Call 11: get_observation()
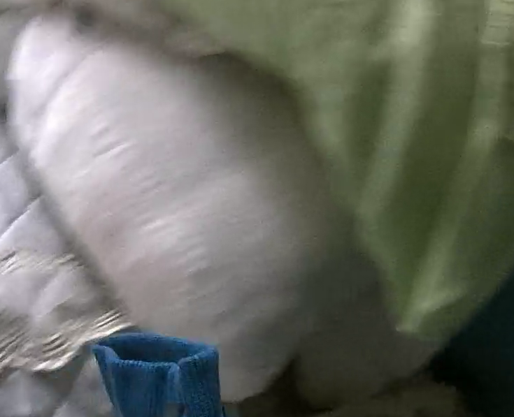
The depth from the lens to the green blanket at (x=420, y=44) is 182 mm.
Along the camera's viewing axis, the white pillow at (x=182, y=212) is 259 mm out.
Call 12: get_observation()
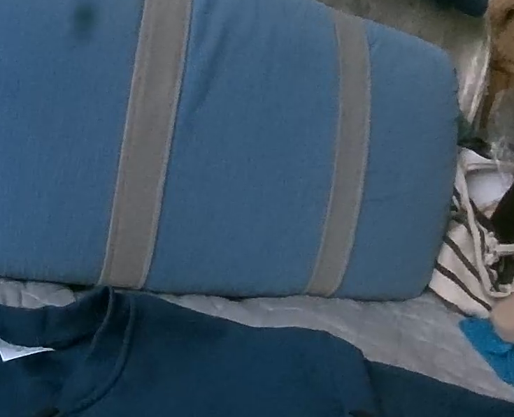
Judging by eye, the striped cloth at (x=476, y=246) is 588 mm from the camera.
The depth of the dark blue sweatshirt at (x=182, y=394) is 335 mm.
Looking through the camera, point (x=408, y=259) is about 594 mm away.
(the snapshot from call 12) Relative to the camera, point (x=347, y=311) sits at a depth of 531 mm.
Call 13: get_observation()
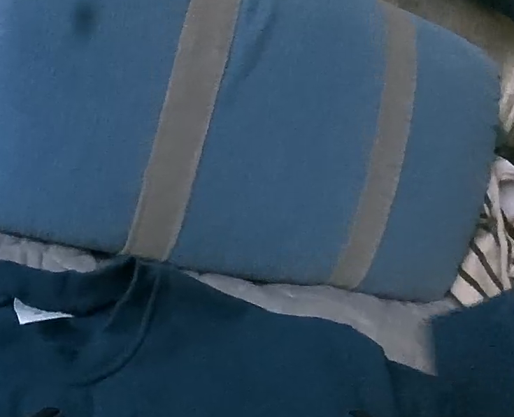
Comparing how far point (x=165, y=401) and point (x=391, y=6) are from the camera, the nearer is point (x=165, y=401).
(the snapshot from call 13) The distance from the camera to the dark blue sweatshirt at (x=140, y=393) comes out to 299 mm.
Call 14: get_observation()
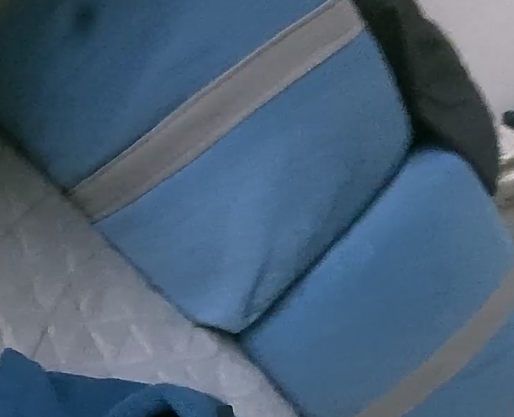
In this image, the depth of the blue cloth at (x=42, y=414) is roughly 225 mm.
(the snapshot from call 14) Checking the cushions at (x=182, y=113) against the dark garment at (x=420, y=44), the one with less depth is the cushions.
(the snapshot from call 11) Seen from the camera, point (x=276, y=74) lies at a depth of 241 mm.
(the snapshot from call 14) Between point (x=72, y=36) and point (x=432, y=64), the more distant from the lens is point (x=432, y=64).
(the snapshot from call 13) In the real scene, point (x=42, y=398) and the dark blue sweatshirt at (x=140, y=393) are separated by 63 mm, point to point.
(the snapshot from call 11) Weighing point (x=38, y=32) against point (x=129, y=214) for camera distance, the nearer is point (x=129, y=214).
